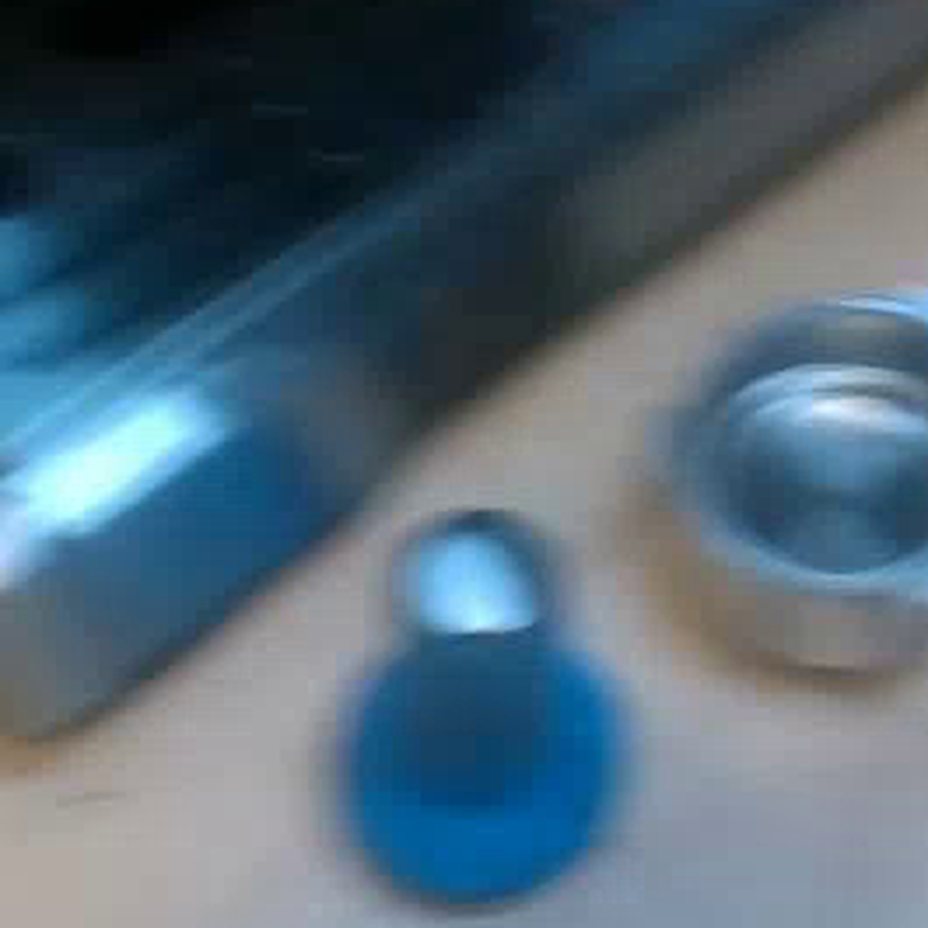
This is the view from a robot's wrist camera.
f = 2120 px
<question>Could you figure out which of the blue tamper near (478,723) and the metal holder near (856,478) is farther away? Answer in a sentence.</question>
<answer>Depth comparison of the blue tamper near (478,723) and the metal holder near (856,478): the farther is the metal holder.</answer>
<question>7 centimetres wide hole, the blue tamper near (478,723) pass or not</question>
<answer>yes</answer>
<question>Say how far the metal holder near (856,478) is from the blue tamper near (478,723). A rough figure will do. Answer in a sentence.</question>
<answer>The blue tamper near (478,723) lies at a distance from the metal holder near (856,478) of about 4 inches.</answer>
